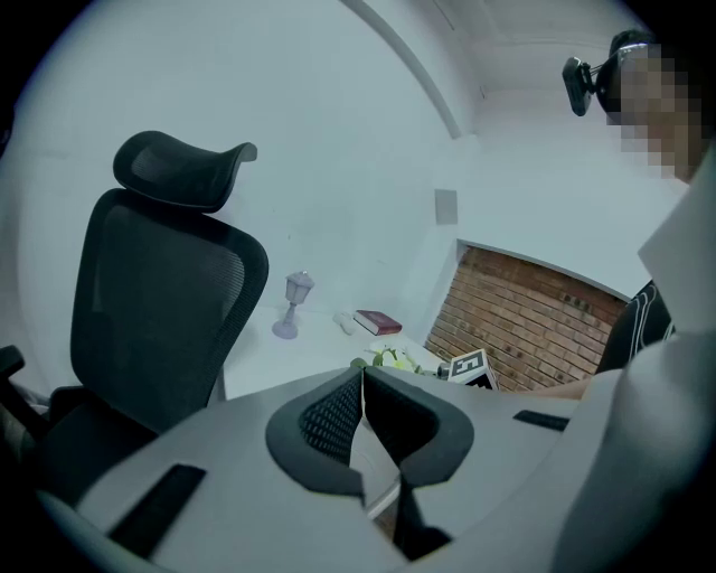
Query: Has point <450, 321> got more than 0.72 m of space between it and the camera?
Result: Yes
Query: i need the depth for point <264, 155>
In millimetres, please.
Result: 380 mm
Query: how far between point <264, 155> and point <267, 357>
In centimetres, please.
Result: 54.9 cm
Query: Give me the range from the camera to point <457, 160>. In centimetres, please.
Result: 88.8 cm
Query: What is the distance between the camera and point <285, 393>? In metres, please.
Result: 0.069 m
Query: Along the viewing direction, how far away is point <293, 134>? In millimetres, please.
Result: 399 mm
